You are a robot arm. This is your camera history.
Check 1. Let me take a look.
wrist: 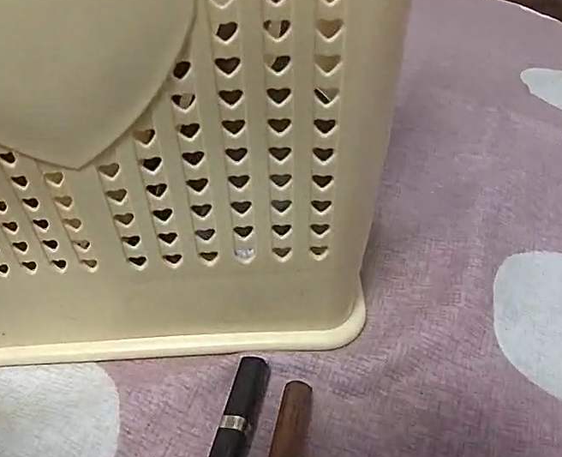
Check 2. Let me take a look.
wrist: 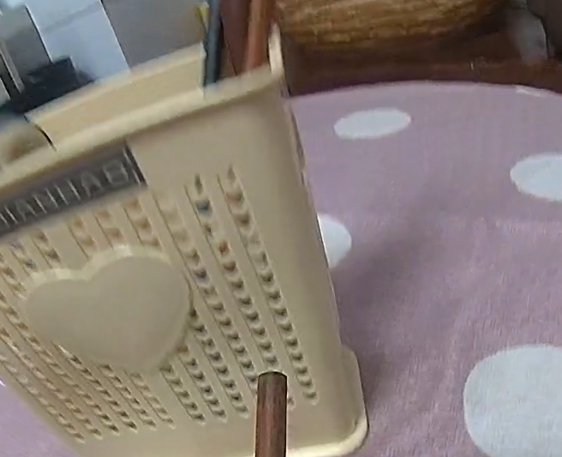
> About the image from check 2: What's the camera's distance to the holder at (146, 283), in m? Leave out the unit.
0.150
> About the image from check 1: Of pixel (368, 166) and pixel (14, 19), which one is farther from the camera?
pixel (368, 166)
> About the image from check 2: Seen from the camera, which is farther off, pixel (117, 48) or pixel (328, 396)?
pixel (117, 48)
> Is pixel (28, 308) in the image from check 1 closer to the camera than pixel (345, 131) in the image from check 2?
Yes
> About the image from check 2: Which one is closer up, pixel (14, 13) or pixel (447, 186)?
pixel (447, 186)
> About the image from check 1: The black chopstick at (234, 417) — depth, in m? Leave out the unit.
0.127
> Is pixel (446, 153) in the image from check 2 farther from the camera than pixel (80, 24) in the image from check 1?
Yes
